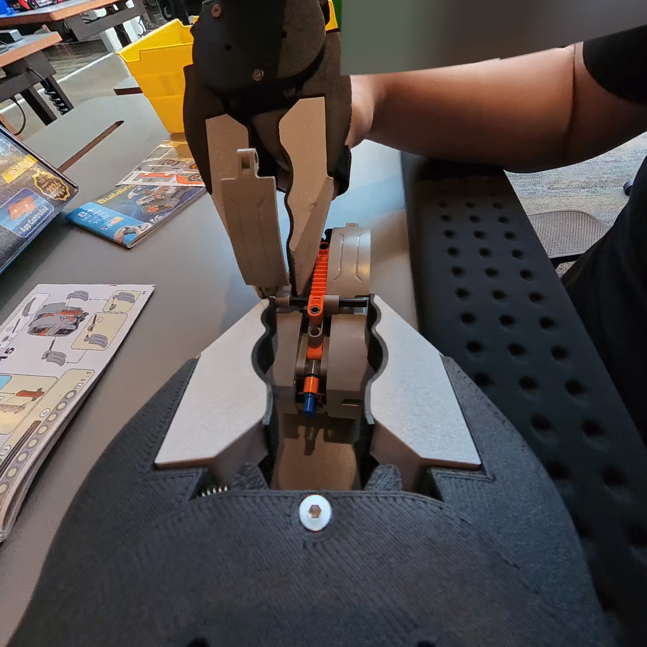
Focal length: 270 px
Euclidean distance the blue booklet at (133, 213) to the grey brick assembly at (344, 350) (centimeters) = 33.1
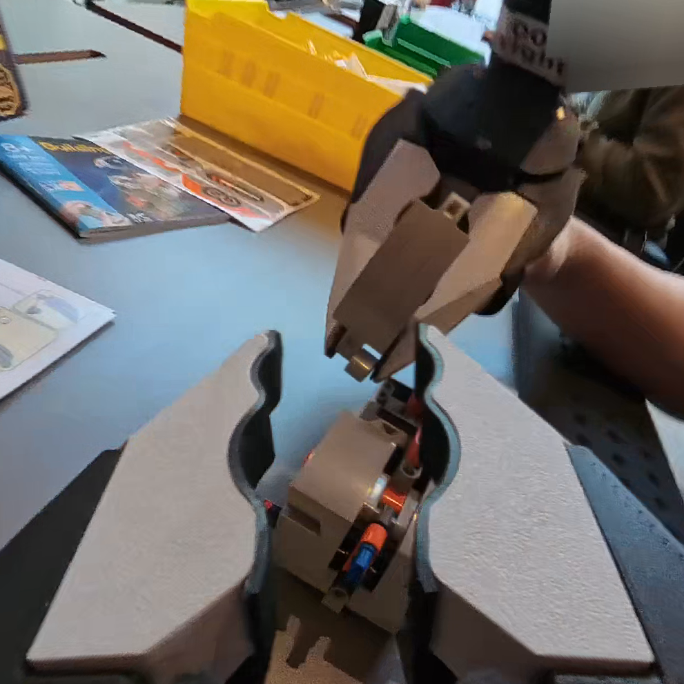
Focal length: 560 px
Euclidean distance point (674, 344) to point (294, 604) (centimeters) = 29.9
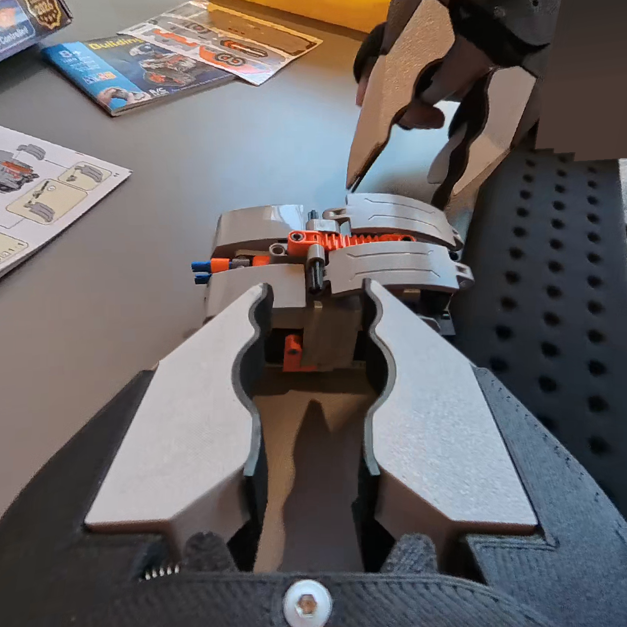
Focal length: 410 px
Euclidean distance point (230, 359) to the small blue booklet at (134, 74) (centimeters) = 37.4
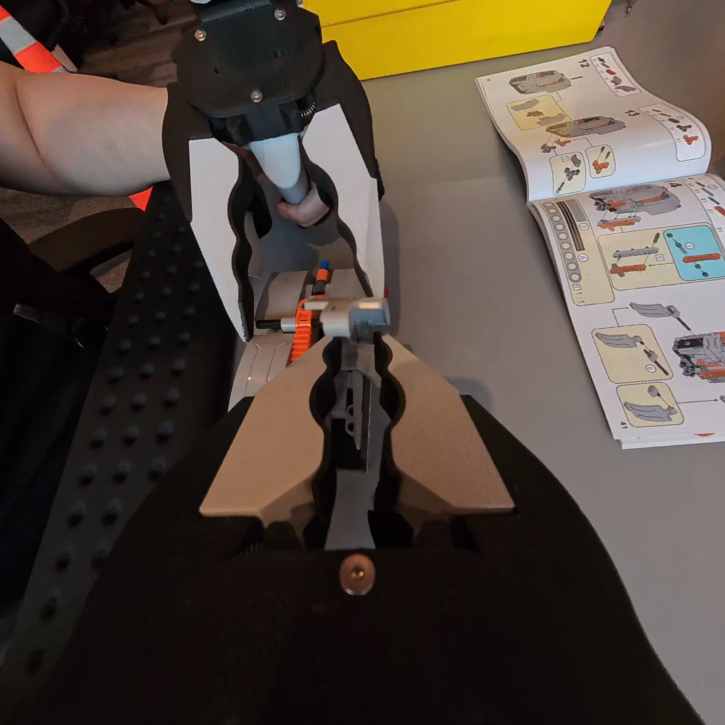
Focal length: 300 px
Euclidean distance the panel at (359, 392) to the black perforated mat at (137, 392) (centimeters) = 15.4
